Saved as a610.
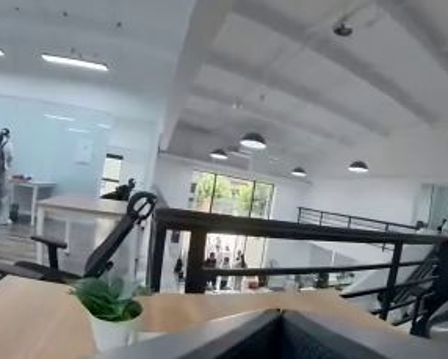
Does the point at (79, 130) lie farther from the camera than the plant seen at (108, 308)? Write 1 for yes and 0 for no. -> 1
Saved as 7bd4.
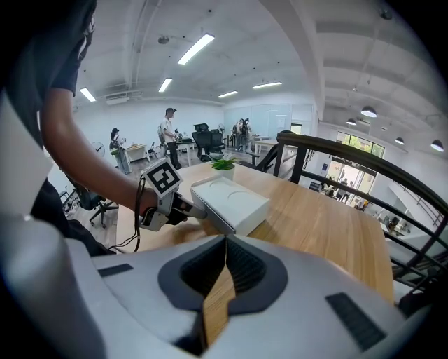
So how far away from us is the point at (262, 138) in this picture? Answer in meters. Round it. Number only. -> 4.6
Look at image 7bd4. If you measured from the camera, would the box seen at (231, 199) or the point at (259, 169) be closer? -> box seen at (231, 199)
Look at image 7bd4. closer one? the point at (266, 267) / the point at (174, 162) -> point at (266, 267)
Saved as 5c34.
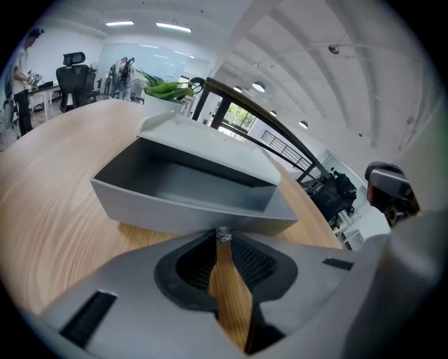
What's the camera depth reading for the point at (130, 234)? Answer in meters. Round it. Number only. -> 0.1
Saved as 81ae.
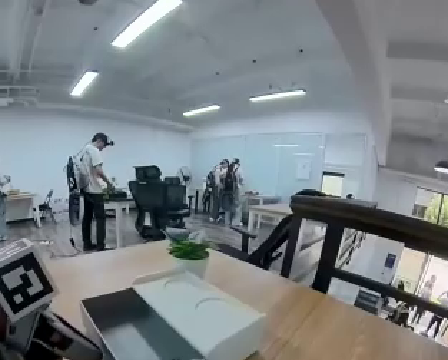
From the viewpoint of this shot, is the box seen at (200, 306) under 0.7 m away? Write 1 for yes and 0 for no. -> 1
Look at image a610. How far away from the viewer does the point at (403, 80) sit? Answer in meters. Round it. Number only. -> 3.7
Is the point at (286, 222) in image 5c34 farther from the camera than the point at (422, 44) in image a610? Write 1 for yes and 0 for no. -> 0
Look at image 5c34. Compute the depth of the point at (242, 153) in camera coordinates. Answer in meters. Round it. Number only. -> 0.2
